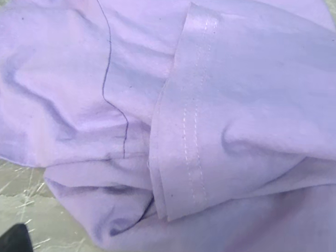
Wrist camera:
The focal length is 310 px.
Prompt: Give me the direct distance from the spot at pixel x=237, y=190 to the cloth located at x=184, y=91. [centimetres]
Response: approx. 6.0 cm

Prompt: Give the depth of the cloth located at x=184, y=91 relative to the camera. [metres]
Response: approx. 0.183 m

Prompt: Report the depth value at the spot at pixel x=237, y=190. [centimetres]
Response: approx. 18.2 cm

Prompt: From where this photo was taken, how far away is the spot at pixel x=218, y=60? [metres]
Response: approx. 0.197 m

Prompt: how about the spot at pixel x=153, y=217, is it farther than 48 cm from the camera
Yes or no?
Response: no

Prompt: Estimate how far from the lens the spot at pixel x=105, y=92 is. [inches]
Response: approx. 8.3 in

